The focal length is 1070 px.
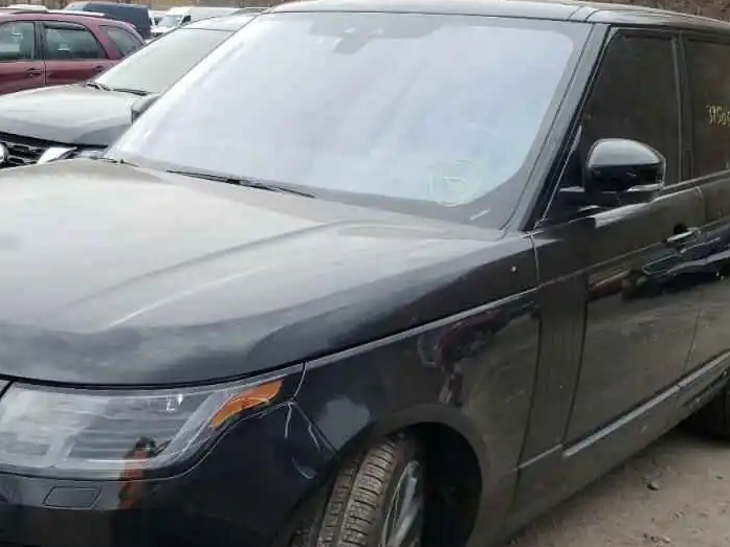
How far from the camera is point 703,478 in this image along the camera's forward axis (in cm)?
482

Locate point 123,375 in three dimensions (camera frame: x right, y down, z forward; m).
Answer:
(-0.49, 0.21, 2.14)

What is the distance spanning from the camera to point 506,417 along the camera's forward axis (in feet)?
9.82

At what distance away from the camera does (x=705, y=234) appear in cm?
410

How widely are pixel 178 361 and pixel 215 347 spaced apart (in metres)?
0.09

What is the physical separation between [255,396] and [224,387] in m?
0.07

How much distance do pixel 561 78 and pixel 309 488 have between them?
174cm

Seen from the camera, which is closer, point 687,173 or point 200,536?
point 200,536

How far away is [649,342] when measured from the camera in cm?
378

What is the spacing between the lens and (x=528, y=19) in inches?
146

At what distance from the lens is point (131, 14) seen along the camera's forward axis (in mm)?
35932

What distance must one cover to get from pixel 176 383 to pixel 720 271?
2752 millimetres

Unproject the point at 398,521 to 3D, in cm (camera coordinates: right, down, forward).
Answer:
(9, 64, 276)

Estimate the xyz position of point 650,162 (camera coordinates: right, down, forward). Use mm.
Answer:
(835, -322, 3255)

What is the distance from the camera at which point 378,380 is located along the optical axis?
8.14 feet

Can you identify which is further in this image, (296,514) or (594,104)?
(594,104)

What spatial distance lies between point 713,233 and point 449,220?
149cm

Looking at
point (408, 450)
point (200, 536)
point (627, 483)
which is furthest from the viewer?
point (627, 483)

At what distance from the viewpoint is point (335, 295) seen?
249 centimetres

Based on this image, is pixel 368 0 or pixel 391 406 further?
pixel 368 0

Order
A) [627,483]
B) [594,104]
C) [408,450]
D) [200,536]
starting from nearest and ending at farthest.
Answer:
[200,536]
[408,450]
[594,104]
[627,483]

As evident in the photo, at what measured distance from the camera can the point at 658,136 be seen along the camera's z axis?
3873 mm

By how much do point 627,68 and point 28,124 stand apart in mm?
4558
